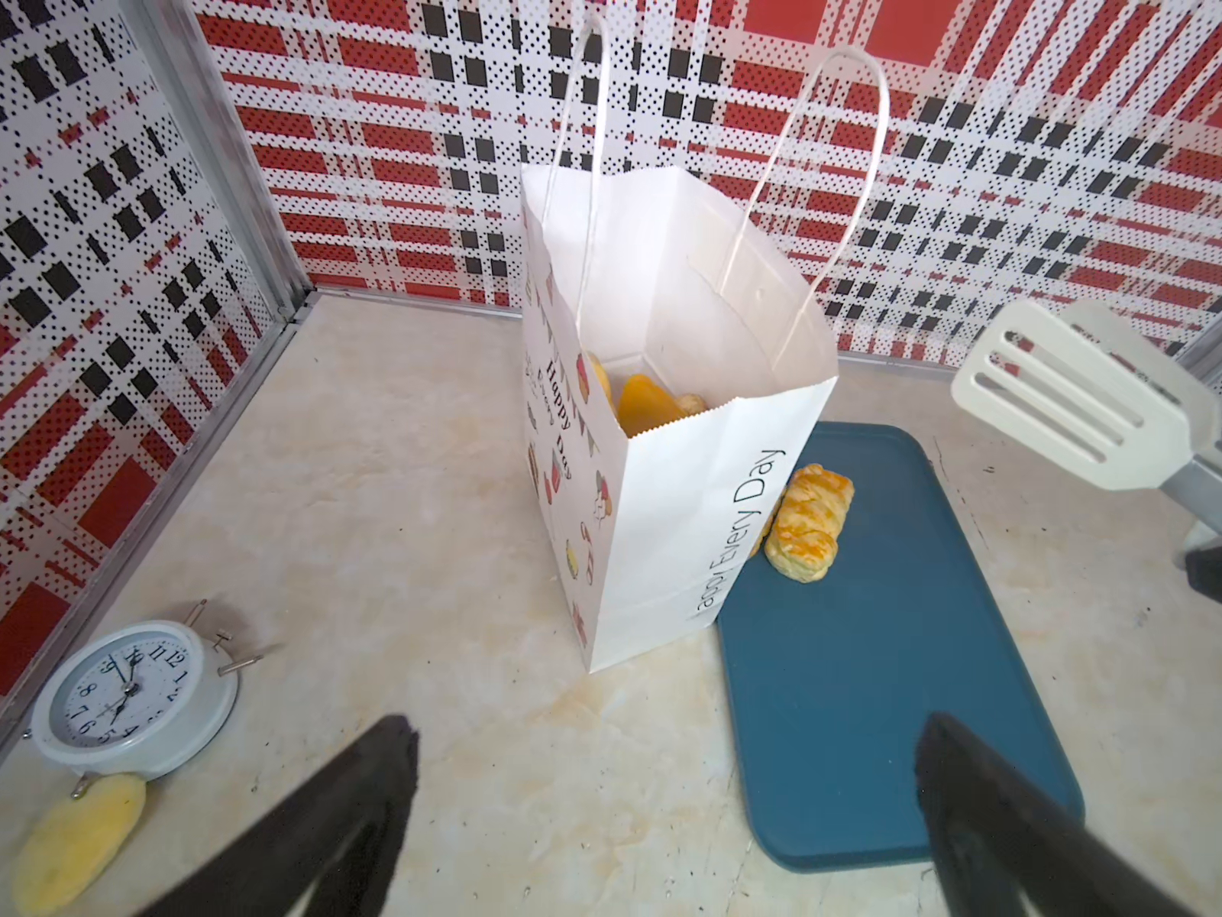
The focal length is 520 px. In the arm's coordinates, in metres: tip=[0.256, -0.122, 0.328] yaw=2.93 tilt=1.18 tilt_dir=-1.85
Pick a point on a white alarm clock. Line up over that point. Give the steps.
White alarm clock: at (130, 699)
Going straight down, the gripper lands at: (586, 880)
Offset right in the picture: about -0.293 m
Offset up in the picture: about 0.083 m
Picture right, in the arm's axes = (cos(yaw), sin(yaw)) = (cos(2.93), sin(2.93)) = (-0.978, 0.210)
Picture up, in the arm's axes = (-sin(yaw), cos(yaw)) = (-0.210, -0.978)
Move = offset right * picture right + offset up * picture up = -0.293 * (-0.978, 0.210) + 0.083 * (-0.210, -0.978) = (0.269, -0.143) m
New position = tip + move = (0.256, -0.122) + (0.269, -0.143) = (0.525, -0.265) m
Length of the move = sqrt(0.269^2 + (-0.143)^2) = 0.305 m
Lined up to begin with (within 0.02 m)? 0.305 >= 0.02, so no
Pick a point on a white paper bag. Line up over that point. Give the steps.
White paper bag: at (683, 525)
Going straight down, the gripper lands at: (586, 880)
Offset right in the picture: about 0.032 m
Offset up in the picture: about 0.132 m
Picture right, in the arm's axes = (cos(yaw), sin(yaw)) = (cos(2.93), sin(2.93)) = (-0.978, 0.210)
Picture up, in the arm's axes = (-sin(yaw), cos(yaw)) = (-0.210, -0.978)
Move = offset right * picture right + offset up * picture up = 0.032 * (-0.978, 0.210) + 0.132 * (-0.210, -0.978) = (-0.059, -0.122) m
New position = tip + move = (0.256, -0.122) + (-0.059, -0.122) = (0.197, -0.244) m
Length of the move = sqrt((-0.059)^2 + (-0.122)^2) = 0.136 m
Lined up to begin with (within 0.02 m)? 0.136 >= 0.02, so no
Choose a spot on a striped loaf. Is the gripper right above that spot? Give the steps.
Striped loaf: at (807, 520)
Going straight down, the gripper lands at: (586, 880)
Offset right in the picture: about 0.175 m
Offset up in the picture: about 0.235 m
Picture right, in the arm's axes = (cos(yaw), sin(yaw)) = (cos(2.93), sin(2.93)) = (-0.978, 0.210)
Picture up, in the arm's axes = (-sin(yaw), cos(yaw)) = (-0.210, -0.978)
Move = offset right * picture right + offset up * picture up = 0.175 * (-0.978, 0.210) + 0.235 * (-0.210, -0.978) = (-0.221, -0.193) m
New position = tip + move = (0.256, -0.122) + (-0.221, -0.193) = (0.035, -0.315) m
Length of the move = sqrt((-0.221)^2 + (-0.193)^2) = 0.293 m
Lined up (within 0.02 m)? 0.293 >= 0.02, so no
